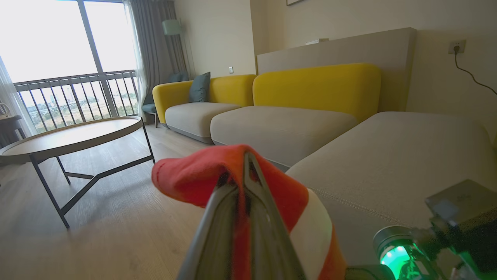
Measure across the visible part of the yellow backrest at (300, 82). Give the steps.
Actual size ≈ 109.7 cm
Endpoints: (257, 77), (379, 94)
Apparent size = √((379 - 257)² + (94 - 77)²) = 123 px
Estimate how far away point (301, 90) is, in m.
1.600
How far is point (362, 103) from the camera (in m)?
1.302
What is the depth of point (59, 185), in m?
1.445
